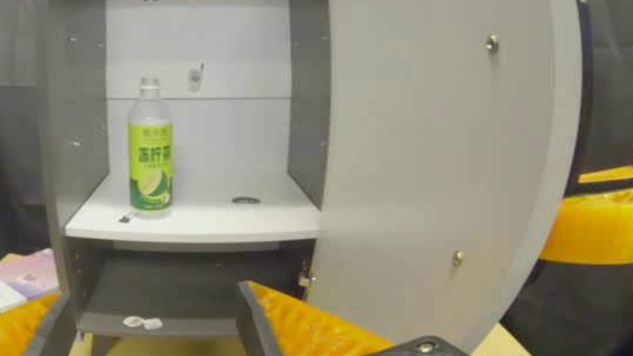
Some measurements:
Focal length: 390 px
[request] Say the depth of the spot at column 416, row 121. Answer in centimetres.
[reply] 32.4 cm
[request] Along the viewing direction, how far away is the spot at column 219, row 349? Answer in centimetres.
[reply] 70.1 cm
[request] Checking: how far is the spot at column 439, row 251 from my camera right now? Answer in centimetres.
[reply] 29.6 cm
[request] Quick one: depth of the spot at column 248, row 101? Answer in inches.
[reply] 28.9 in
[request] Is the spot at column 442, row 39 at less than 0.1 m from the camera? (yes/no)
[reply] no
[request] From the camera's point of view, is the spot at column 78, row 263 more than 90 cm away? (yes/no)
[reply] no
